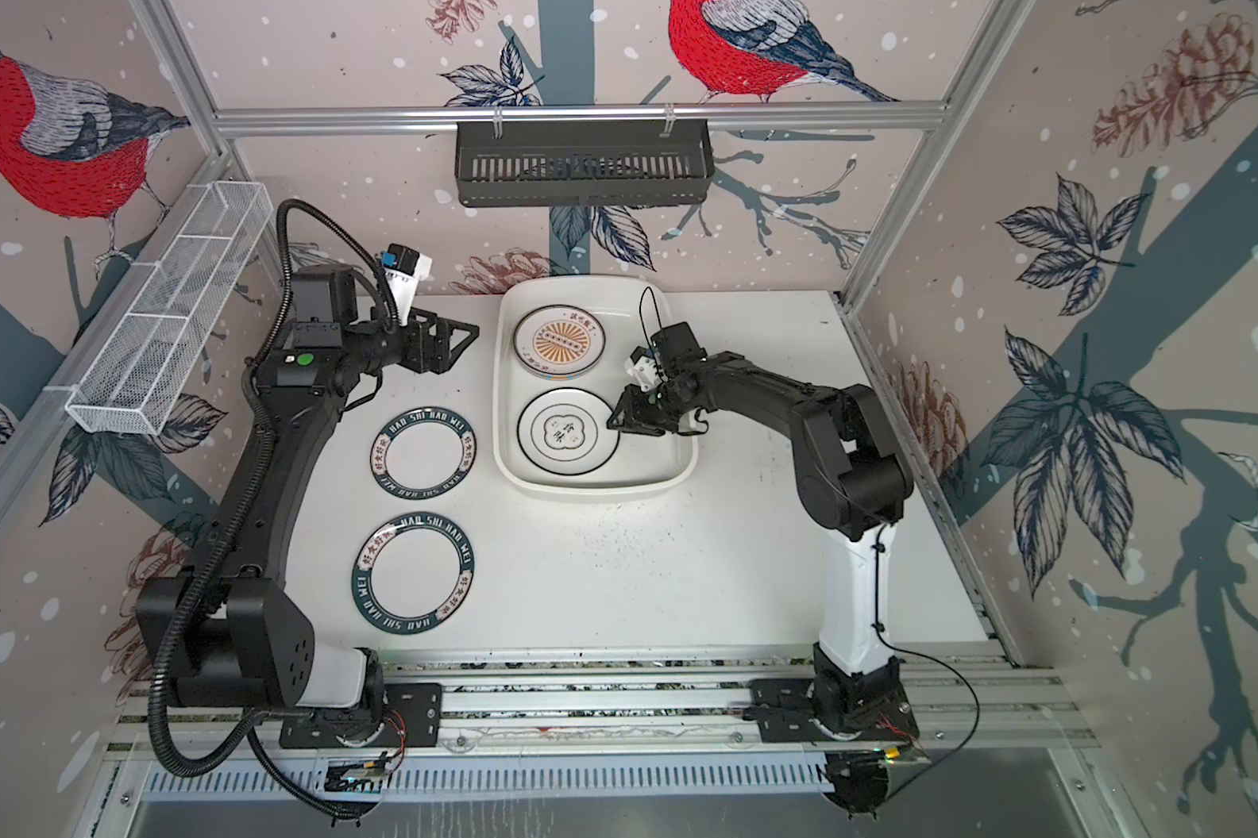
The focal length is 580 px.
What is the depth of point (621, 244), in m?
1.18
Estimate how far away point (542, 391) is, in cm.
105.9
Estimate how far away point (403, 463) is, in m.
0.99
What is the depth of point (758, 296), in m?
1.24
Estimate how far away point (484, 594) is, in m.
0.85
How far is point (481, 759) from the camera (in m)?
0.72
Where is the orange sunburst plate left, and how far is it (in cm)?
(552, 340), 113.3 cm
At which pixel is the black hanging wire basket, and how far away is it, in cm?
(498, 163), 95.6 cm
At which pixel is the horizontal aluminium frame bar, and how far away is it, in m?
(480, 114), 0.938 m
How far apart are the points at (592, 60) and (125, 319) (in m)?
0.76
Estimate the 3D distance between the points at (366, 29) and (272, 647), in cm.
83.8
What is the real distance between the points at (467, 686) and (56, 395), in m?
0.61
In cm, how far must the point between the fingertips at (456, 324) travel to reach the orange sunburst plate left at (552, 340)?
37.4
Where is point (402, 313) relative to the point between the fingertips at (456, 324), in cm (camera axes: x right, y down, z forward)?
-5.3, -1.0, -8.4
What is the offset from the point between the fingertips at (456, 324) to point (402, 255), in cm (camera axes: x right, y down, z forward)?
-4.6, -7.5, -11.0
